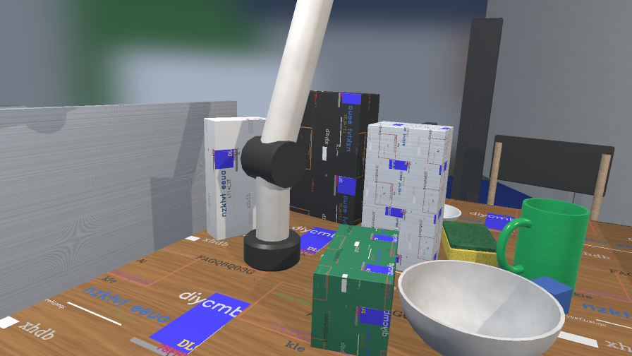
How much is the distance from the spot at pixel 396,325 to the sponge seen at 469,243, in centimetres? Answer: around 19.6 cm
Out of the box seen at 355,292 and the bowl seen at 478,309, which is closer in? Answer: the box
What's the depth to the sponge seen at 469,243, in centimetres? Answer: around 53.4 cm
